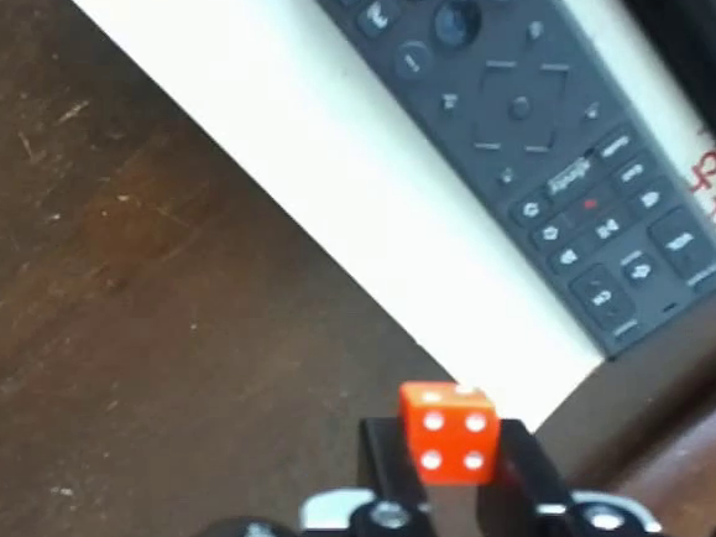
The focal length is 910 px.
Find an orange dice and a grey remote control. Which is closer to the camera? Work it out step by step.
Orange dice: at (453, 442), depth: about 15.9 cm
Grey remote control: at (528, 108), depth: about 22.8 cm
Comparison: 15.9 < 22.8
Answer: orange dice
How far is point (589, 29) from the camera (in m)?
0.24
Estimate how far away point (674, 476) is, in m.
0.29
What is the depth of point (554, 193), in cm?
24.0
